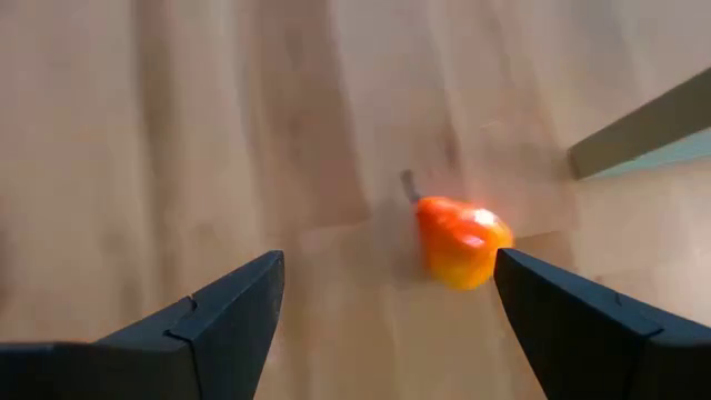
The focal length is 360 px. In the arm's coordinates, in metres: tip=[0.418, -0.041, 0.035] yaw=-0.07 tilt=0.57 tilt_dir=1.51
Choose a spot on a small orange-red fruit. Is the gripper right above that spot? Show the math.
Small orange-red fruit: at (461, 243)
Going straight down, the gripper lands at: (389, 264)
Offset right in the picture: about 0.024 m
Offset up in the picture: about 0.006 m
Picture right, in the arm's axes = (cos(yaw), sin(yaw)) = (cos(-0.07), sin(-0.07)) = (0.998, -0.070)
Picture up, in the arm's axes = (-sin(yaw), cos(yaw)) = (0.070, 0.998)
Move = offset right * picture right + offset up * picture up = 0.024 * (0.998, -0.070) + 0.006 * (0.070, 0.998) = (0.024, 0.004) m
Target = tip + move = (0.418, -0.041) + (0.024, 0.004) = (0.442, -0.037) m
Length of the move = sqrt(0.024^2 + 0.004^2) = 0.024 m
Lined up (within 0.02 m)? 0.024 >= 0.02, so no
